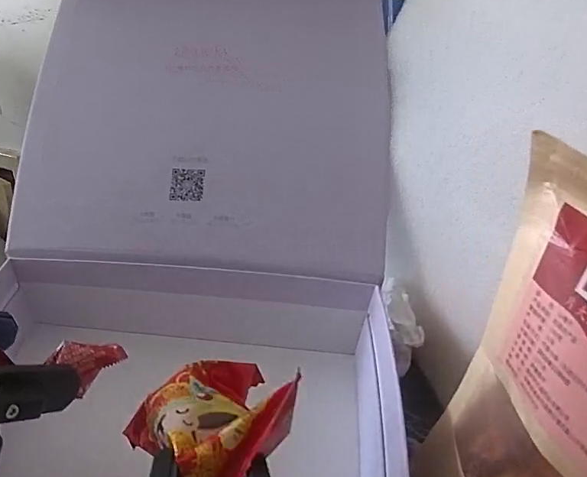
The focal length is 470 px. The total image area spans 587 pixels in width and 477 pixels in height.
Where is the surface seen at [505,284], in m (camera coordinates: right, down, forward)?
(0.079, 0.013, 0.162)

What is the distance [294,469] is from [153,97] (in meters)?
0.23

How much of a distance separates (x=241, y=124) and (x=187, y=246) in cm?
7.8

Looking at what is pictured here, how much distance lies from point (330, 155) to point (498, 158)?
94 mm

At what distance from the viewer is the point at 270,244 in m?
0.26

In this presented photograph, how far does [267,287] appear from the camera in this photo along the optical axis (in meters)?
0.26

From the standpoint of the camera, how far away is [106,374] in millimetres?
248

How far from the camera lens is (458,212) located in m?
0.24

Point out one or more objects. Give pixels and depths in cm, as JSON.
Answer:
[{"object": "white foam sheet", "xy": [552, 65], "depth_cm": 18.9}, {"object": "box", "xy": [388, 439], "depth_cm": 18.7}]

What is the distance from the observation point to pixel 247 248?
10.07 inches

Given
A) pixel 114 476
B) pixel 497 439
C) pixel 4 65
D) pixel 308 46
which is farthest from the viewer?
pixel 4 65

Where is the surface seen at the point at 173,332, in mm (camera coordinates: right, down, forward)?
(-73, 57, 279)

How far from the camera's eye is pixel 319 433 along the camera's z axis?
0.23m

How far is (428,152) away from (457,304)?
0.08m

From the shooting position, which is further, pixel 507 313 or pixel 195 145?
pixel 195 145

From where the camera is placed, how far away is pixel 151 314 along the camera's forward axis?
0.27 metres

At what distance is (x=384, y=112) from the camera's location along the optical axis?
0.893 feet

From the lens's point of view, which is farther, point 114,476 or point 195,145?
point 195,145
